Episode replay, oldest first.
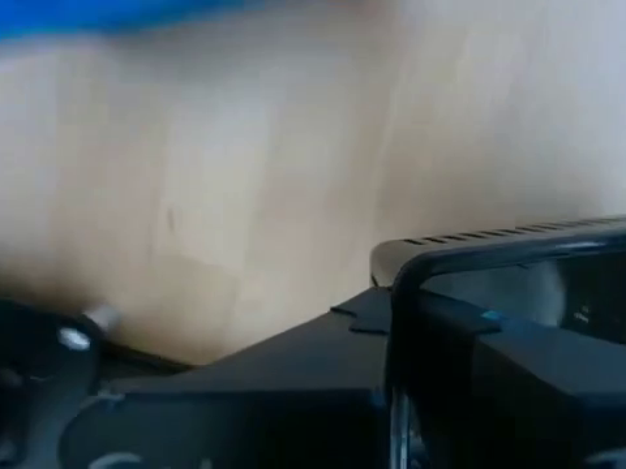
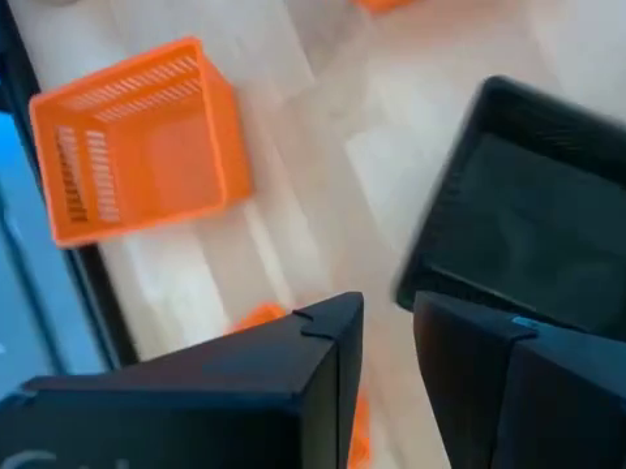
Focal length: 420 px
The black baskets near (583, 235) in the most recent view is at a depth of 0.263 m.
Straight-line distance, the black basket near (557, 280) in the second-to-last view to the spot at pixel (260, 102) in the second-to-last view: 0.148 m.
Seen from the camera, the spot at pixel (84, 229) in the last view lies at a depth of 0.376 m.
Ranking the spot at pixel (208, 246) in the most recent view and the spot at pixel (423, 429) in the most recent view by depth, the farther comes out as the spot at pixel (208, 246) in the most recent view.
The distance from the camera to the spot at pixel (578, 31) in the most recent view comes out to 0.267 m.
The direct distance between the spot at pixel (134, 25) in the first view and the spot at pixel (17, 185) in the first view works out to 0.094 m.
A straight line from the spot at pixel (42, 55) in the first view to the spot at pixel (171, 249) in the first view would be 0.099 m long.
